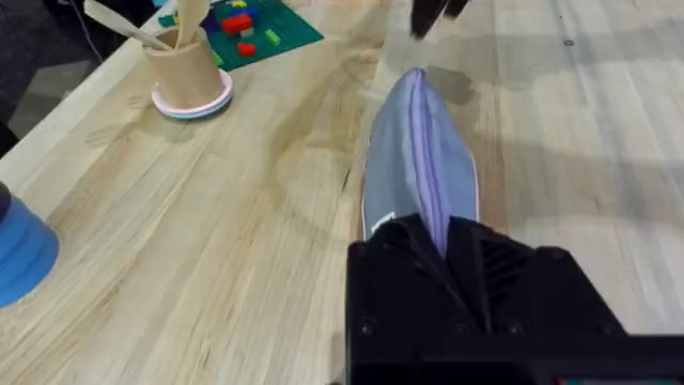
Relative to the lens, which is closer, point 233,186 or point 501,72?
point 233,186

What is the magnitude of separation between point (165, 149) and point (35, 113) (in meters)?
1.643

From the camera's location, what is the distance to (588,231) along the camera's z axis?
12.16 inches

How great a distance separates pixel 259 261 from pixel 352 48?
303mm

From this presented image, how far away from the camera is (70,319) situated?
263 millimetres

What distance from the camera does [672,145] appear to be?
1.217 feet

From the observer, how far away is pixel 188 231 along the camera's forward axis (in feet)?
1.010

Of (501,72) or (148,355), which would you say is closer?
(148,355)

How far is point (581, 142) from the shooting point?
0.373 metres

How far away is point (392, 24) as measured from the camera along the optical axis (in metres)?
0.512

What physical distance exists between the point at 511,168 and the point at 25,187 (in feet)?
1.403

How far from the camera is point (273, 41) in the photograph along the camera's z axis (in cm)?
46.4

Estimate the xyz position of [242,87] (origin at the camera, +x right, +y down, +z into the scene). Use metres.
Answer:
(-0.106, -0.120, 0.426)

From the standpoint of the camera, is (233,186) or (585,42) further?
(585,42)

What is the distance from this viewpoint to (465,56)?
1.526 ft

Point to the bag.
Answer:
(421, 160)

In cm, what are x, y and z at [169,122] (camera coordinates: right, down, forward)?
(-17.0, -7.4, 39.0)

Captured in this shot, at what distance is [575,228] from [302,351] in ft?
0.764
